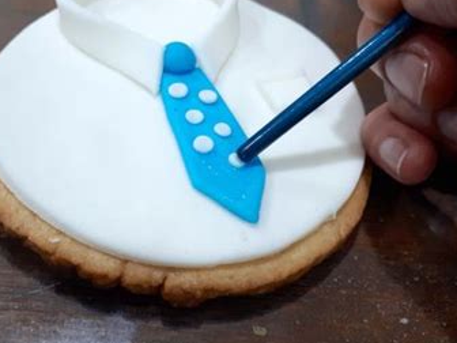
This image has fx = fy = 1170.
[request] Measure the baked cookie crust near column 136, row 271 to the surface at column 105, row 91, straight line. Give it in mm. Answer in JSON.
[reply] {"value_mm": 51}
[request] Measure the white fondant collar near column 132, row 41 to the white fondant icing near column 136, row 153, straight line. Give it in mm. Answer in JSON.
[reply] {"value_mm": 31}
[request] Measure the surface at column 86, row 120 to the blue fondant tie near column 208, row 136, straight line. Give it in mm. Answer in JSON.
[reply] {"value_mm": 30}
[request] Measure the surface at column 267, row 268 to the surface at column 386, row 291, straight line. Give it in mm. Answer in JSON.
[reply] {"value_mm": 30}
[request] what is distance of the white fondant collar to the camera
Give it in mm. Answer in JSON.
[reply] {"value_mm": 286}
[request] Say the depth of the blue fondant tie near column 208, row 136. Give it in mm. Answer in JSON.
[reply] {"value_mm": 272}
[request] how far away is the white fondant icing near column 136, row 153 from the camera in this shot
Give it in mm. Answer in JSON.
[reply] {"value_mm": 271}
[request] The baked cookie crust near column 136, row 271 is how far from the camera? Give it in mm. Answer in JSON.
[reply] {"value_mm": 258}
